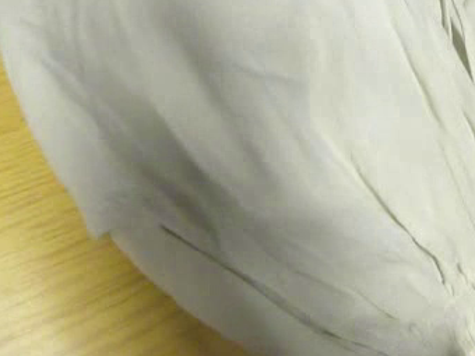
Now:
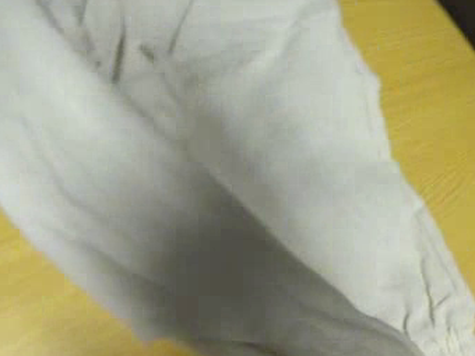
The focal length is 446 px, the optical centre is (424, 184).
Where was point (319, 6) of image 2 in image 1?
out of view
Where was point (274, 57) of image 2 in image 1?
out of view
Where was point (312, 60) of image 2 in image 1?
out of view
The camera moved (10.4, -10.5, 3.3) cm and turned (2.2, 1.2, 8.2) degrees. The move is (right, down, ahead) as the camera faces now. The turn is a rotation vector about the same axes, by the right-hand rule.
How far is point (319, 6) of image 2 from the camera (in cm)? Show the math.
Same point in image 1: out of view, so can't triangulate
Estimated depth ≈ 33.3 cm
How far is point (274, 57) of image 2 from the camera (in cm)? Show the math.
Same point in image 1: out of view, so can't triangulate
Estimated depth ≈ 28.6 cm
